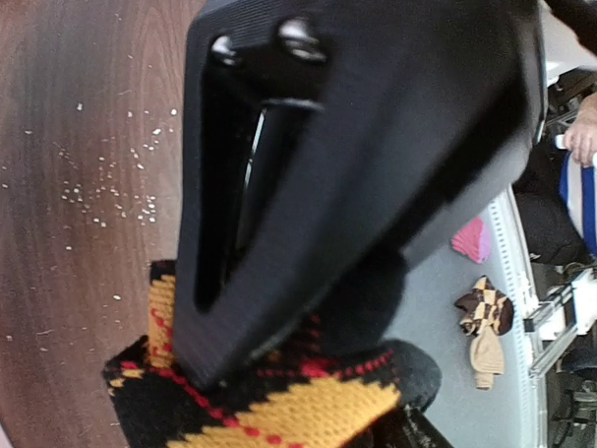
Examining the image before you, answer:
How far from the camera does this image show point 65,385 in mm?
248

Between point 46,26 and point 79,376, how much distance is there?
444mm

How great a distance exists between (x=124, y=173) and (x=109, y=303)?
0.452 feet

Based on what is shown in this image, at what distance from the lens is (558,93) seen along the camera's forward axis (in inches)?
79.02

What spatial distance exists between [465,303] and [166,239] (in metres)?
0.427

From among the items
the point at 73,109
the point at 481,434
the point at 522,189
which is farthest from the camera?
the point at 522,189

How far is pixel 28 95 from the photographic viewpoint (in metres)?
0.287

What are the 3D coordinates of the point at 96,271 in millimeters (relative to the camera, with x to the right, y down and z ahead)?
(-203, 46, 290)

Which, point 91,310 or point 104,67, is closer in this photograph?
point 91,310

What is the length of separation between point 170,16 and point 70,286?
0.377m

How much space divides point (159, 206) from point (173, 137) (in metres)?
0.084

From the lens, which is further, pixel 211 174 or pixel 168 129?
pixel 168 129

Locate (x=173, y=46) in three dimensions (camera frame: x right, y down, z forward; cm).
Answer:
(-16.6, -23.7, 37.9)

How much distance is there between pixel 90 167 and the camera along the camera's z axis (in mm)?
308

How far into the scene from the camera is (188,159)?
0.063 metres

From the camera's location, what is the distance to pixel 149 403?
50 mm

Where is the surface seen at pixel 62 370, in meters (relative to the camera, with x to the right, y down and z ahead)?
(-0.236, 0.143, 0.250)

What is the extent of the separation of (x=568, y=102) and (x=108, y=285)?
3.251 metres

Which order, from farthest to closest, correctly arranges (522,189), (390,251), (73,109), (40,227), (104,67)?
(522,189), (104,67), (73,109), (40,227), (390,251)

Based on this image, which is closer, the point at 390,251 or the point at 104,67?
the point at 390,251

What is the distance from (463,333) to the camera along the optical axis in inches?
18.15

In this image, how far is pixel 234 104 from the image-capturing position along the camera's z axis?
6.6cm

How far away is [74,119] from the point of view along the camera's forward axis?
309 millimetres
